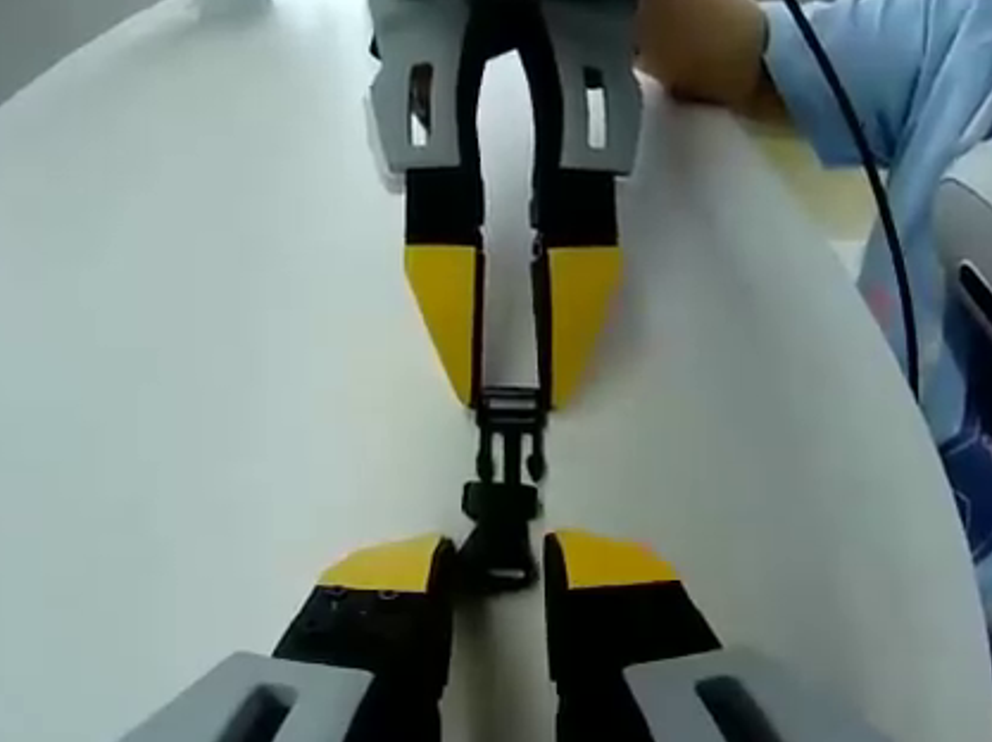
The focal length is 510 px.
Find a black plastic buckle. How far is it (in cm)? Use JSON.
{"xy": [496, 555], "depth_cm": 11.8}
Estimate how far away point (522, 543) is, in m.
0.12
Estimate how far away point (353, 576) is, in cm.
8.8
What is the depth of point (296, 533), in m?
0.13
